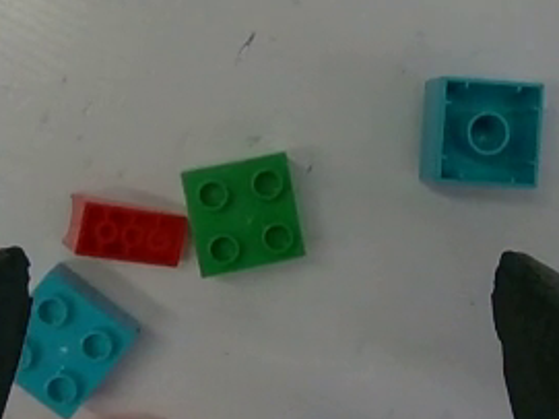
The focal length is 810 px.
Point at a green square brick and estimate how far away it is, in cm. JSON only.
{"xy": [244, 211], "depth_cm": 23.8}
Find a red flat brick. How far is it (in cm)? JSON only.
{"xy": [126, 232], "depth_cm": 23.9}
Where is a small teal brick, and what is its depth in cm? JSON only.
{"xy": [75, 337], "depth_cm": 23.3}
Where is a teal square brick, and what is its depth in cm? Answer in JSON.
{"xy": [483, 131], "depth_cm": 24.4}
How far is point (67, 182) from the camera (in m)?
0.25
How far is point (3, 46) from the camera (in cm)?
24.5
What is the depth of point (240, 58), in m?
0.25
